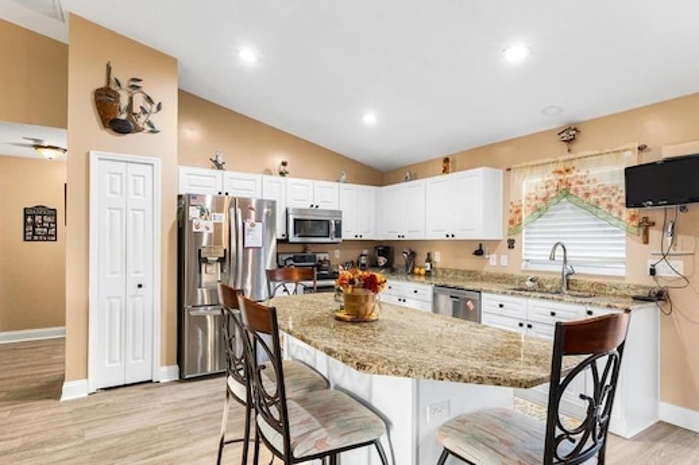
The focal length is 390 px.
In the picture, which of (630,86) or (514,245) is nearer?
(630,86)

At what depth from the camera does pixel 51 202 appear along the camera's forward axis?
5.48 meters

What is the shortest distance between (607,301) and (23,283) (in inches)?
268

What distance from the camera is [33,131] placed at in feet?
13.8

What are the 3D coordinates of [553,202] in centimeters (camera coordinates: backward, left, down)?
(-397, -204, -29)

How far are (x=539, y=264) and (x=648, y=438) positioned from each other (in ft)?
5.78

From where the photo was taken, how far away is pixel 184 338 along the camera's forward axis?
3.87 meters

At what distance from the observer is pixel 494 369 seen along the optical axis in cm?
127

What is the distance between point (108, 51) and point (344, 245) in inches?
143

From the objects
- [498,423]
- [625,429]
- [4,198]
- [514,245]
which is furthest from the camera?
[4,198]

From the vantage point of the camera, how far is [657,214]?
10.6ft

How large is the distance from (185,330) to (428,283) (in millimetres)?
2645

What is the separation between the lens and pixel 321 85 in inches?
158

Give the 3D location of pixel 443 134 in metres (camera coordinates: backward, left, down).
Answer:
(-4.60, -1.08, -1.14)

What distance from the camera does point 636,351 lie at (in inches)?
116

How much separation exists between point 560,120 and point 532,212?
938 millimetres

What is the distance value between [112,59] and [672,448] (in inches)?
218

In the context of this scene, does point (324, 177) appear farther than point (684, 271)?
Yes

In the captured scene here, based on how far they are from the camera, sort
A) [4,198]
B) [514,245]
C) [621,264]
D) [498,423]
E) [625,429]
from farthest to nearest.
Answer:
[4,198] → [514,245] → [621,264] → [625,429] → [498,423]

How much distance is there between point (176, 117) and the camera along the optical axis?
3.99m

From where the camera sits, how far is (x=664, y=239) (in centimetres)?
318

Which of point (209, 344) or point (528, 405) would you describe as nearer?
point (528, 405)

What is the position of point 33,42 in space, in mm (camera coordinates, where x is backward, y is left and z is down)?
(-4059, 3266, -1961)
